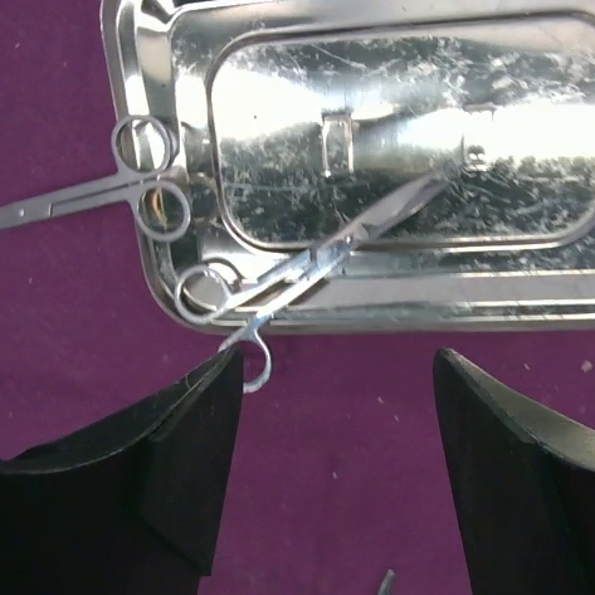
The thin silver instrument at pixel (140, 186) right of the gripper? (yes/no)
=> No.
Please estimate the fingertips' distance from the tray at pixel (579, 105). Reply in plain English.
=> From the fingertips, the distance to the tray at pixel (579, 105) comes to 147 mm.
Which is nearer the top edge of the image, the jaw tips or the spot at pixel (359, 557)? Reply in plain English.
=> The jaw tips are closer to the top edge than the spot at pixel (359, 557).
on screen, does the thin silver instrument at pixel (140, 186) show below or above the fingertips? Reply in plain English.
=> In the picture, the thin silver instrument at pixel (140, 186) is above the fingertips.
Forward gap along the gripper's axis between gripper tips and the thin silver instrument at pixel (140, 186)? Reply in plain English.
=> The axial distance from the jaws to the thin silver instrument at pixel (140, 186) is 101 mm.
